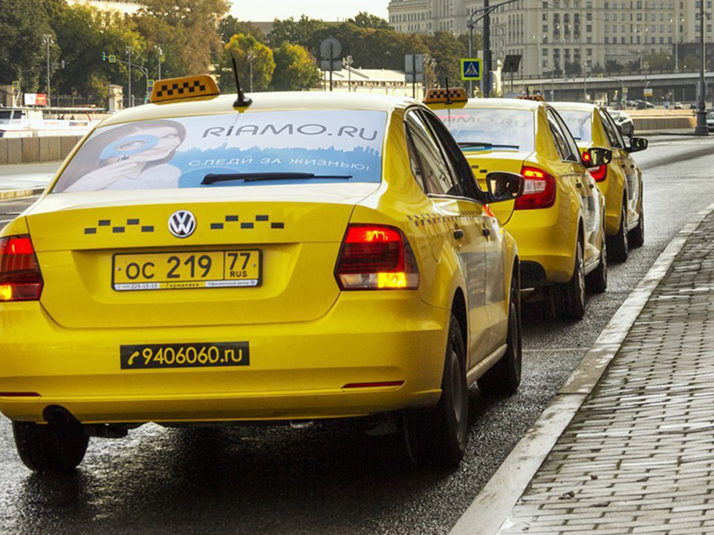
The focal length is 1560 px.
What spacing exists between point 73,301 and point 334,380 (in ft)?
3.16

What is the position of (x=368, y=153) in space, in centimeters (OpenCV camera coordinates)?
(5, -43, 593)

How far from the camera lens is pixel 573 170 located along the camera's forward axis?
11373mm

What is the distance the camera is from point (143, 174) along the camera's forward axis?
5857mm

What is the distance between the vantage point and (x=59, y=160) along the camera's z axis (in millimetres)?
46046

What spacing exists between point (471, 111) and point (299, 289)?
20.9 ft

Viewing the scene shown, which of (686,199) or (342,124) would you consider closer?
(342,124)

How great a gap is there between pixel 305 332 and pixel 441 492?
0.87 metres

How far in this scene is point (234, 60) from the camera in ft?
22.3

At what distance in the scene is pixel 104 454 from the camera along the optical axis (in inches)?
261

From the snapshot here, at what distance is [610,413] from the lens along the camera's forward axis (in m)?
6.71

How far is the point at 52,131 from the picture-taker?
7189 cm

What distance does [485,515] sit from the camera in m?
5.08

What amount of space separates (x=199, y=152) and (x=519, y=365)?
2.77 m

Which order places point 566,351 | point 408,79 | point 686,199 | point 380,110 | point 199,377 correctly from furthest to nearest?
point 408,79
point 686,199
point 566,351
point 380,110
point 199,377

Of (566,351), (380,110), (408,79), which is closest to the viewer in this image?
(380,110)

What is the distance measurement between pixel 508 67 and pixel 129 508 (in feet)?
119

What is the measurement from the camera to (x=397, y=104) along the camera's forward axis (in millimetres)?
6475

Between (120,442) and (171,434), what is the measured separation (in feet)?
0.83

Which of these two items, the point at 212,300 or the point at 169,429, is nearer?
the point at 212,300

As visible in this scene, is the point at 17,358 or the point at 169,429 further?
the point at 169,429

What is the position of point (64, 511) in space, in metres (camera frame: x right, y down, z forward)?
(-1.04, 0.87, 5.55)

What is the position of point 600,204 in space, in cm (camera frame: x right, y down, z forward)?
(195, -50, 1247)
